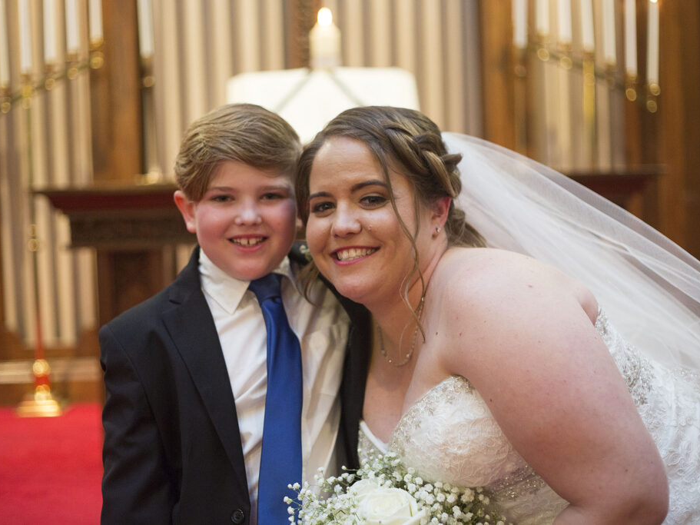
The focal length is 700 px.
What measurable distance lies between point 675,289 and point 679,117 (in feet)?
10.6

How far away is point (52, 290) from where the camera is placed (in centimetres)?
502

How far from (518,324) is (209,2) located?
424 cm

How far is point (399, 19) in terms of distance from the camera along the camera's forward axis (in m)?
5.09

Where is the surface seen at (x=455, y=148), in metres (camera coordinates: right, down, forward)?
(0.32, -0.35, 2.14)

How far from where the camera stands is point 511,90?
4.97m

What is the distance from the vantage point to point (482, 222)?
2203mm

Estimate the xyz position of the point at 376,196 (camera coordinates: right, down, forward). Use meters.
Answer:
(0.07, -0.17, 1.81)

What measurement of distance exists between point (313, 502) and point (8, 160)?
426 cm

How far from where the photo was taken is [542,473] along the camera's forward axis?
154cm

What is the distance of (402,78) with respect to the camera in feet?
11.6

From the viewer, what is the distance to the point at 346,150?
5.94 feet

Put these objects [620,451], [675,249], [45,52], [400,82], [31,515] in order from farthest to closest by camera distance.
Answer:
[45,52], [400,82], [31,515], [675,249], [620,451]

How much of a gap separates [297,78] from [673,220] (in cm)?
304

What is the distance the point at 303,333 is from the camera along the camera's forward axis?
6.75 ft

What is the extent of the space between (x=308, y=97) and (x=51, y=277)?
9.11 feet

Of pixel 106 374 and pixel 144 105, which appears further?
pixel 144 105

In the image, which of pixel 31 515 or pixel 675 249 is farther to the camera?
pixel 31 515

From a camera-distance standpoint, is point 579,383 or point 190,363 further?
point 190,363

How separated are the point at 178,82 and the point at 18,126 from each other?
1.19 meters

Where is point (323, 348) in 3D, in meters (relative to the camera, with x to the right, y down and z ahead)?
(-0.08, 0.25, 2.06)

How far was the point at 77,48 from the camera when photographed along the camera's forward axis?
4479 millimetres

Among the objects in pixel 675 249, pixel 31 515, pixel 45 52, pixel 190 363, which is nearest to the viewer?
pixel 190 363
